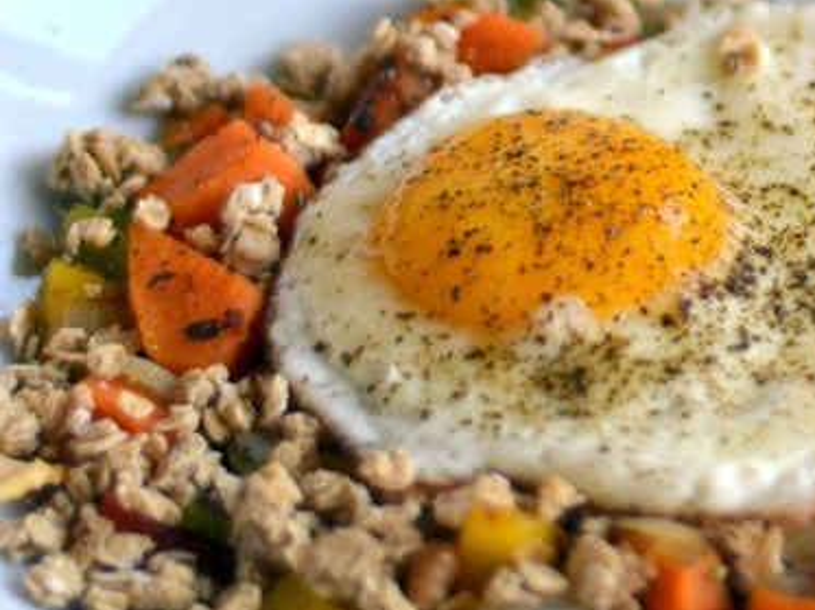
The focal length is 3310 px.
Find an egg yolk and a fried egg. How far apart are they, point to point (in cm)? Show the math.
Egg yolk: pixel (549, 221), depth ~ 40.8 cm
Fried egg: pixel (682, 261), depth ~ 40.9 cm
Difference across the image ~ 1.7 cm
Depth difference = 40.9 - 40.8 = 0.1 cm
Distance = sqrt(difference across the image**2 + depth difference**2) = sqrt(1.7**2 + 0.1**2) = 1.7 cm
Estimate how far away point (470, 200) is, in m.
0.411
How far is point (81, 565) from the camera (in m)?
0.378
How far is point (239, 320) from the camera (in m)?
0.408
